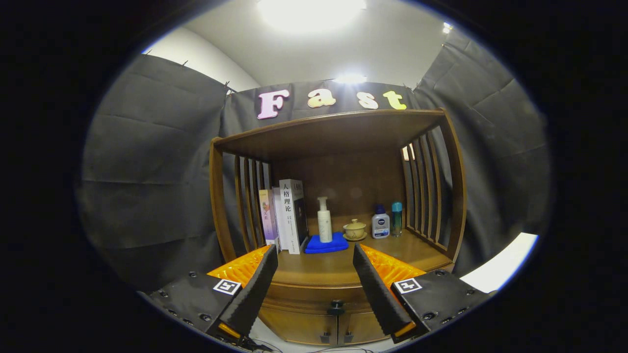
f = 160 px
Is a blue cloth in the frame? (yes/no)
Yes
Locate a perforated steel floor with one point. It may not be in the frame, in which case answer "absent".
absent
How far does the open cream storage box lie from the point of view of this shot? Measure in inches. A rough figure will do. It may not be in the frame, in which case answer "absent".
absent
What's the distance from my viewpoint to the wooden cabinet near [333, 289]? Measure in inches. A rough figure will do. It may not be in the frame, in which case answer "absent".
10
